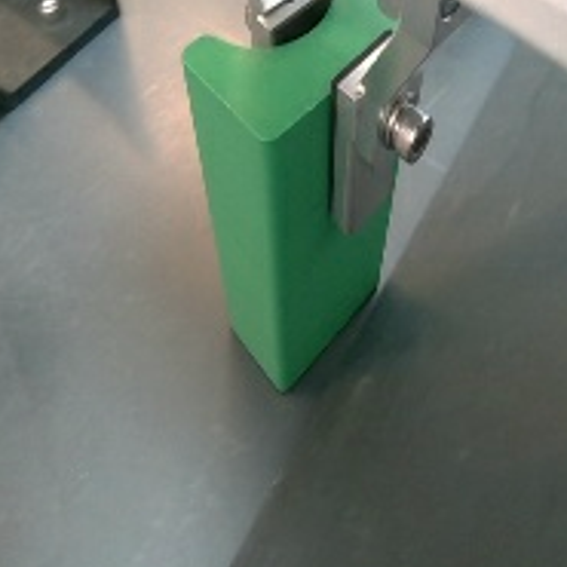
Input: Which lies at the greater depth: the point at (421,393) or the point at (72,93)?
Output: point at (72,93)
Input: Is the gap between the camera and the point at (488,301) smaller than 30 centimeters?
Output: Yes.
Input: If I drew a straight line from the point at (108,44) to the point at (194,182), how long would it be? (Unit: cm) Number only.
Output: 10.0
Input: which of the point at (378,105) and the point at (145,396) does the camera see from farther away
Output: point at (145,396)
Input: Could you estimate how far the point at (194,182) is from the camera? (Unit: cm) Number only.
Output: 23.5
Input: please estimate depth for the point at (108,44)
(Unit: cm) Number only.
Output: 27.9
